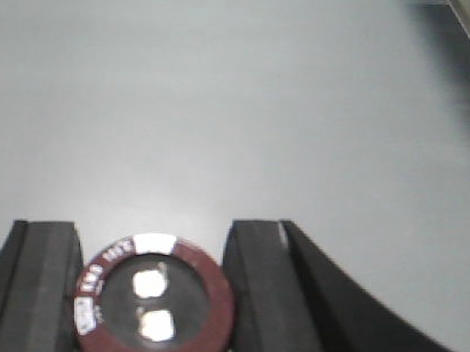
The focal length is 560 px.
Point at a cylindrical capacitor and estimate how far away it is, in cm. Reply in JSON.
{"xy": [153, 303], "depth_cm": 10.4}
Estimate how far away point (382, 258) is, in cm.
130.4
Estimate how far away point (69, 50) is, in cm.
180.1
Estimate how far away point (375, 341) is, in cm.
7.9
